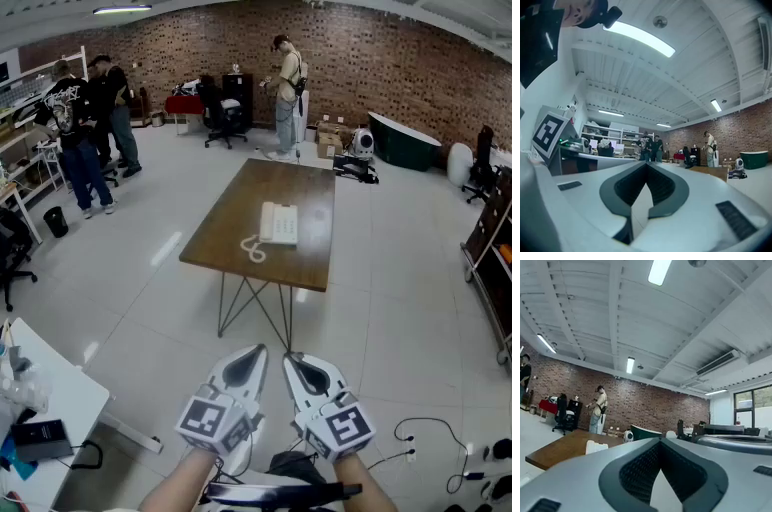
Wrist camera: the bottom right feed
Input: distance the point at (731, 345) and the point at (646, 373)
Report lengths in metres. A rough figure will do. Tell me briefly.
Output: My estimate is 3.2 metres.
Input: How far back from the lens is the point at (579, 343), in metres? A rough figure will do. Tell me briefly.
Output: About 3.1 metres from the camera.
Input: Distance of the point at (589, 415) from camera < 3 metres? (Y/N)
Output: N
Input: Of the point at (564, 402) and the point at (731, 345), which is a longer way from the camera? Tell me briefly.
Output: That would be the point at (564, 402).
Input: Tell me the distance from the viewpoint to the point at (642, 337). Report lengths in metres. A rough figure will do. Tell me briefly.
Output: 2.4 metres from the camera.
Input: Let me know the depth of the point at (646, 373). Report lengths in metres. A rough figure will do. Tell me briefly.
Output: That's 4.4 metres.
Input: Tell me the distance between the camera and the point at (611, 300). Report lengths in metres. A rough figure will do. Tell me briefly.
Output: Approximately 1.4 metres.
